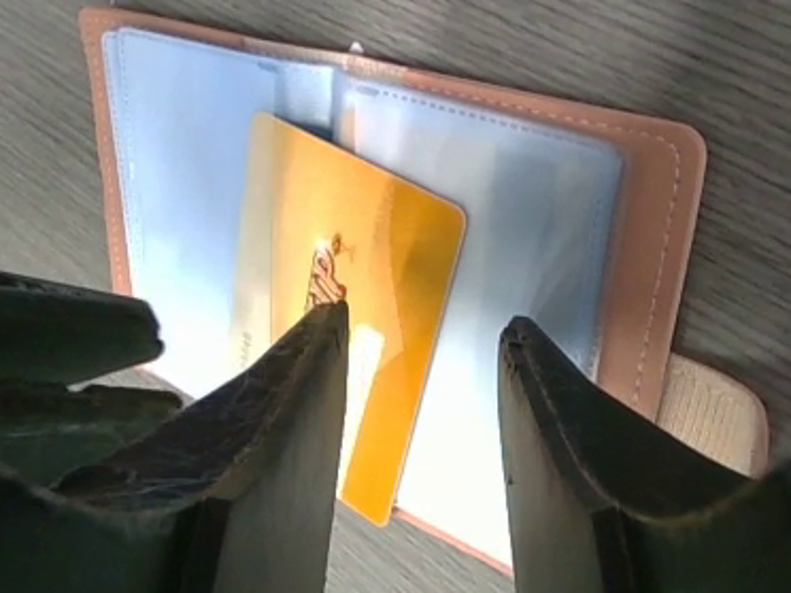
Question: If the gold card at (339, 228) were shoved straight toward the wallet at (575, 194), which way would it slide in the camera's view, left or right?
Answer: right

Question: If a tape measure were stretched from the wallet at (575, 194) to the gold card at (339, 228), which way would it unroll in the image, left or right?
Answer: left

